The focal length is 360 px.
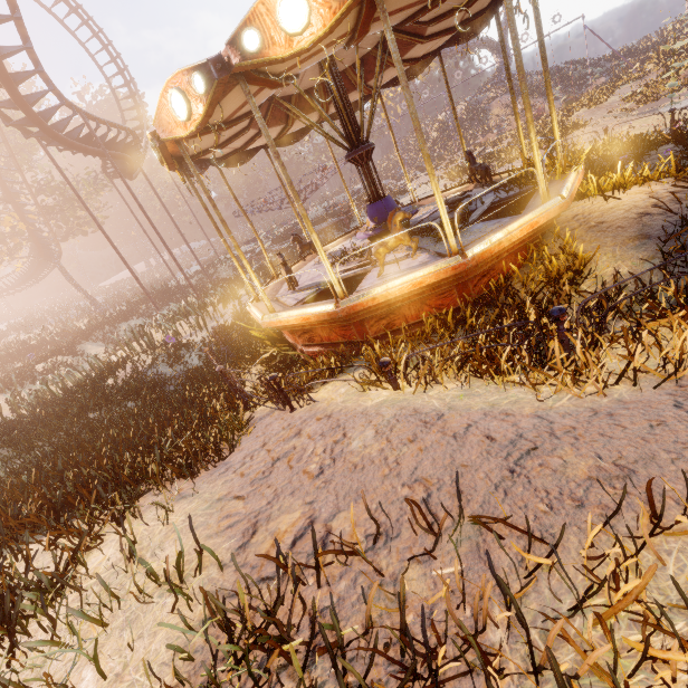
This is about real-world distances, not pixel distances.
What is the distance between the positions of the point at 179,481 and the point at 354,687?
3503 mm

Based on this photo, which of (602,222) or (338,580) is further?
(602,222)

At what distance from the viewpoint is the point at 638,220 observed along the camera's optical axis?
5377mm

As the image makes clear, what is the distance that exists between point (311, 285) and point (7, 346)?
105ft

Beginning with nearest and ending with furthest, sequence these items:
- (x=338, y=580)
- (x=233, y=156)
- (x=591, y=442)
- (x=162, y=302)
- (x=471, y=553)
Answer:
1. (x=471, y=553)
2. (x=338, y=580)
3. (x=591, y=442)
4. (x=233, y=156)
5. (x=162, y=302)

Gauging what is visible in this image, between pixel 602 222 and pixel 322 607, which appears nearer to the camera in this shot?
pixel 322 607

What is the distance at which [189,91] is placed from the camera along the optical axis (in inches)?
193

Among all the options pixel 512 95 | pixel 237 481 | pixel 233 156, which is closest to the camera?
pixel 237 481

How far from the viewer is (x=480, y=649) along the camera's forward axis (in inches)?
56.6

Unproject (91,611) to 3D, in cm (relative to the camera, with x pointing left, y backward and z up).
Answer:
(196, -273, -207)

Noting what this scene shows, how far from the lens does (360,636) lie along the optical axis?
1.72 m

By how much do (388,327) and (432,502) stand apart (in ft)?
13.2

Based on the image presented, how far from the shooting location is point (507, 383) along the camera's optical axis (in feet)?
13.3

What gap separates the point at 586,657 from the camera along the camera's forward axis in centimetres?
140

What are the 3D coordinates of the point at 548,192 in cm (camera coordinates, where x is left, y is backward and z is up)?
(-337, -593, 249)

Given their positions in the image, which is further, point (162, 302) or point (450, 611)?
point (162, 302)

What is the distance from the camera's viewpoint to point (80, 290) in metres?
34.0

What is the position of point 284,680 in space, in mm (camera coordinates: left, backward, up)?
(310, -1826, -1745)

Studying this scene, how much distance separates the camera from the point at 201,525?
11.0 feet

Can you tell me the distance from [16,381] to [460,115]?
4941 centimetres

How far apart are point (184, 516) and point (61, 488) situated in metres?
1.82

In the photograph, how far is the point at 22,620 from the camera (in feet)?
9.51

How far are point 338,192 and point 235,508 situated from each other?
187ft
